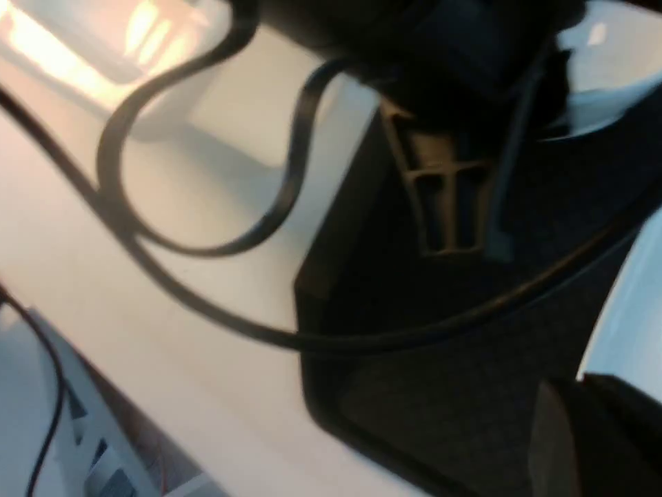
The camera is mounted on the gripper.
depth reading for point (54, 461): 0.508 m
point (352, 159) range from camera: 0.381 m
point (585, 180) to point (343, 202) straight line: 0.136 m
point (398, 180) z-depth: 0.374 m
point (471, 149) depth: 0.195 m
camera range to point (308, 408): 0.369 m
